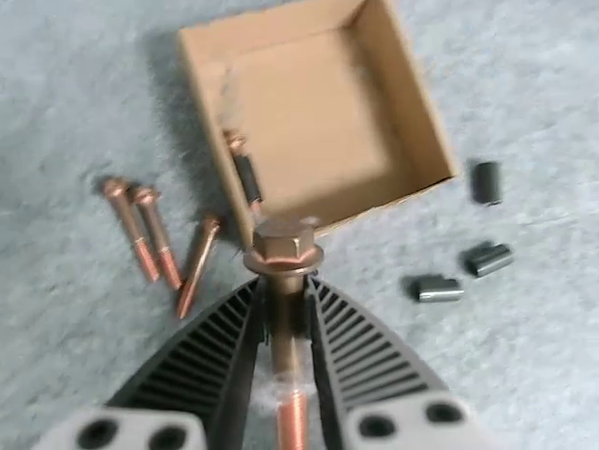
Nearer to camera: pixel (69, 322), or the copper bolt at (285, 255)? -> copper bolt at (285, 255)
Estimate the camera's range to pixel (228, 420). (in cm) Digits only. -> 8.3
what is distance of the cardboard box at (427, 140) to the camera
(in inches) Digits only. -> 12.3
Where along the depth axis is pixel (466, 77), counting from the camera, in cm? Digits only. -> 37.4
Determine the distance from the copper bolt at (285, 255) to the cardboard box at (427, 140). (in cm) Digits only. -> 23.6
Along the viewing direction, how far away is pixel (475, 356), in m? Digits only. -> 0.336
